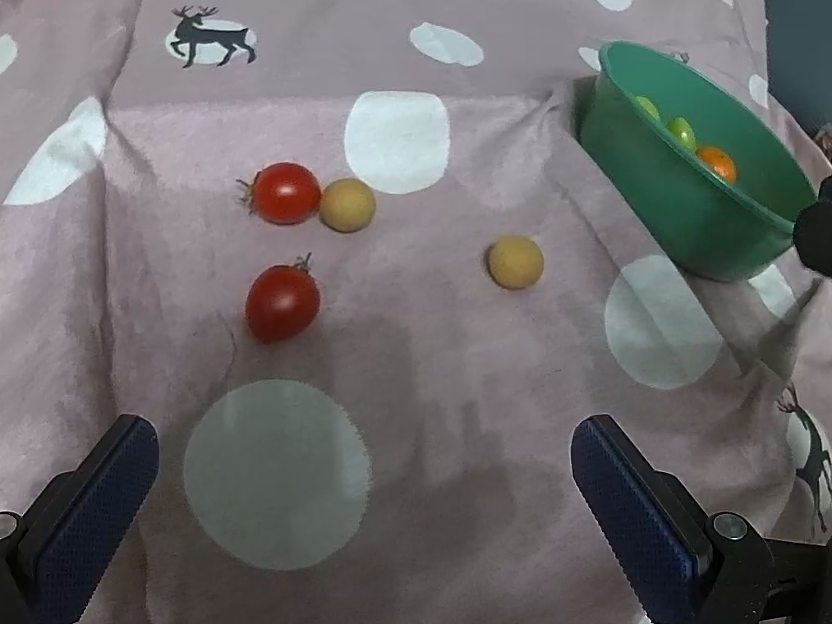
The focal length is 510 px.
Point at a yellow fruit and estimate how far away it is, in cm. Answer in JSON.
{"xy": [346, 203], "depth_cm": 23.4}
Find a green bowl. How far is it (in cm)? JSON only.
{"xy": [720, 232], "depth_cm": 24.2}
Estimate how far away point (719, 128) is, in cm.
35.3
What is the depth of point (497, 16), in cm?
47.2
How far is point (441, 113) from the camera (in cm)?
28.9
